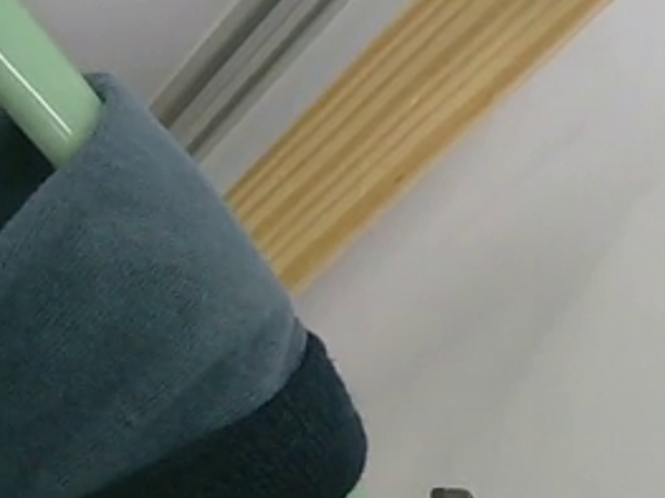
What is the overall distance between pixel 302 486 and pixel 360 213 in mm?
221

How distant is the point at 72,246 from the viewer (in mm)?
104

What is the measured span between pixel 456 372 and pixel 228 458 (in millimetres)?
382

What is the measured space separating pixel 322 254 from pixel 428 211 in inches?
6.65

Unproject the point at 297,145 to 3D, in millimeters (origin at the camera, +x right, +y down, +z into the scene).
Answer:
(-11, -33, 334)

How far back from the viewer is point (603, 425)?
0.435 m

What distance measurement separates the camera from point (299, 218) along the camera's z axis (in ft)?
1.100

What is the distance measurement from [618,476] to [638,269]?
0.093m

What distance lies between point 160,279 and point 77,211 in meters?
0.011

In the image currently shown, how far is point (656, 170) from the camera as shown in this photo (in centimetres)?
43.4

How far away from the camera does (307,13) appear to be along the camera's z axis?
532 mm

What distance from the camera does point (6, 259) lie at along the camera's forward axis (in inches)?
4.11

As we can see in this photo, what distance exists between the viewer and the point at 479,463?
0.468 metres

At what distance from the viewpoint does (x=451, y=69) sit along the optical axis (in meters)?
0.309

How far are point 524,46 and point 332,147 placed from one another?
6.9 cm

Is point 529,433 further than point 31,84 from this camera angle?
Yes

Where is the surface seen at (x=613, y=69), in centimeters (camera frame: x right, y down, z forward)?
(12.6, -7.9, 45.1)

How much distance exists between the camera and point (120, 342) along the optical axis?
106 millimetres

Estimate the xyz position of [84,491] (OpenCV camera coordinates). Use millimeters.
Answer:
(-27, 27, 109)
